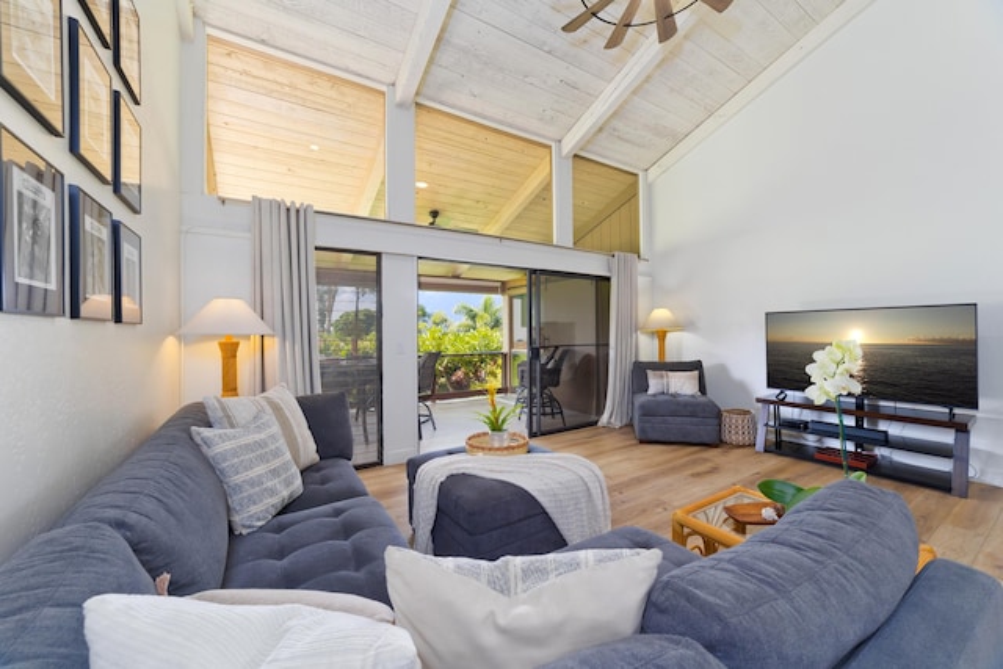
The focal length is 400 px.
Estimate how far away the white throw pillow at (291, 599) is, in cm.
75.5
